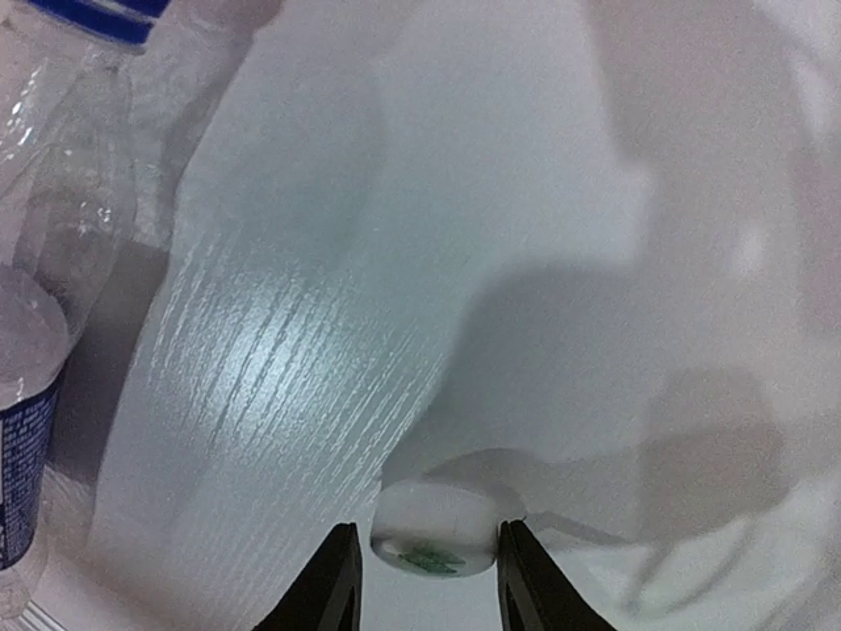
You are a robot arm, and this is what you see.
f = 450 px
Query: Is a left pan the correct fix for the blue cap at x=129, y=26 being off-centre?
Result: Yes.
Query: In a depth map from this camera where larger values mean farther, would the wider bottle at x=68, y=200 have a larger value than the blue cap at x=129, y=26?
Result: Yes.
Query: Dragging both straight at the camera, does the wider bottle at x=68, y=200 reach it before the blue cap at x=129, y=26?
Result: No.
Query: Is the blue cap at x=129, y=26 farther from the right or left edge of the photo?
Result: Right.
